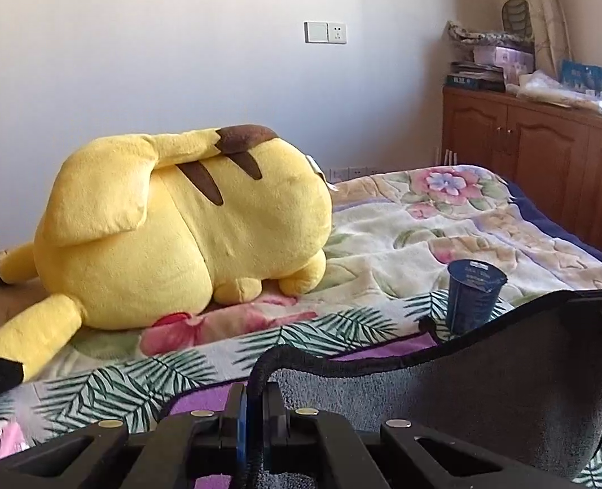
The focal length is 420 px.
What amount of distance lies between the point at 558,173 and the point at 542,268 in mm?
851

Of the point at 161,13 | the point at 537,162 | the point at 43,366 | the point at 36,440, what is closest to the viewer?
the point at 36,440

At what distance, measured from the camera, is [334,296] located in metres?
0.531

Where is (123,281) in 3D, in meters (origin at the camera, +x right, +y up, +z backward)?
(-0.186, -0.036, -0.413)

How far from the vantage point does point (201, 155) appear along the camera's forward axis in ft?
1.587

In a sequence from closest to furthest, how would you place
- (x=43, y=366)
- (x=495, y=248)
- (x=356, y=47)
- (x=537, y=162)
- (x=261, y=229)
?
1. (x=43, y=366)
2. (x=261, y=229)
3. (x=495, y=248)
4. (x=537, y=162)
5. (x=356, y=47)

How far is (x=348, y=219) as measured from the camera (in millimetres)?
749

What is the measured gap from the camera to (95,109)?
3.983ft

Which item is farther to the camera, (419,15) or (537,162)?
(419,15)

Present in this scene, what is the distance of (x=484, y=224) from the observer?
29.56 inches

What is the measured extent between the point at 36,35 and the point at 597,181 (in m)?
1.824

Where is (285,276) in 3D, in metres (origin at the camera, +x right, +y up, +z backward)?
(-0.020, -0.041, -0.541)

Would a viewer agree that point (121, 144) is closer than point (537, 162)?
Yes

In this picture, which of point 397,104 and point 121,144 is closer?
point 121,144

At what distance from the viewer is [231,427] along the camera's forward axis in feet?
0.315

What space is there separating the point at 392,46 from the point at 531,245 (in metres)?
1.160

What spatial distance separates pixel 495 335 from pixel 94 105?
1.358 metres

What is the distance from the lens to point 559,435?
0.191 metres

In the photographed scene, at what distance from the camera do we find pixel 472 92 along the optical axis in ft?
5.056

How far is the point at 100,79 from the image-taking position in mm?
1183

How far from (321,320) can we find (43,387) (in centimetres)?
29.1

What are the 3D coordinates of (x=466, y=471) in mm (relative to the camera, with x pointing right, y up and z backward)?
(36, -46, -73)

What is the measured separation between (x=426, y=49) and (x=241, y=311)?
5.139 ft
